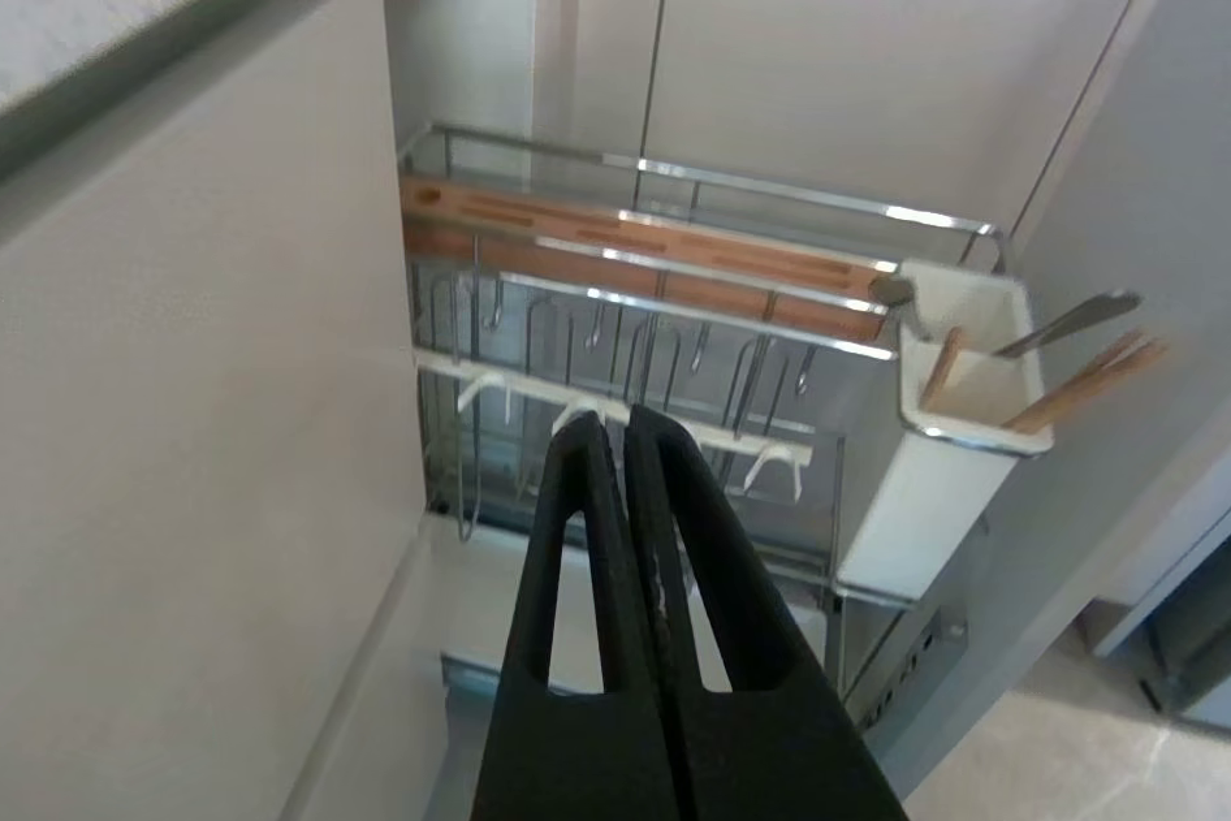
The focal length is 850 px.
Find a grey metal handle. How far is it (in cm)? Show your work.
Pixel: (1067, 320)
Opposite edges: (994, 351), (1138, 293)
Span in pixels = √((1138 − 994)² + (351 − 293)²) = 155 px
Physical span ≈ 8.2 cm
Depth = focal length × physical span / span in pixels = 850 × 8.2 / 155 = 45.0 cm
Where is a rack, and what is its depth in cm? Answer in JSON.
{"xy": [674, 314], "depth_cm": 57.9}
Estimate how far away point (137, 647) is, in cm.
26.5
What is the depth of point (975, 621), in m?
0.575
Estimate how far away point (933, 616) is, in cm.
63.7
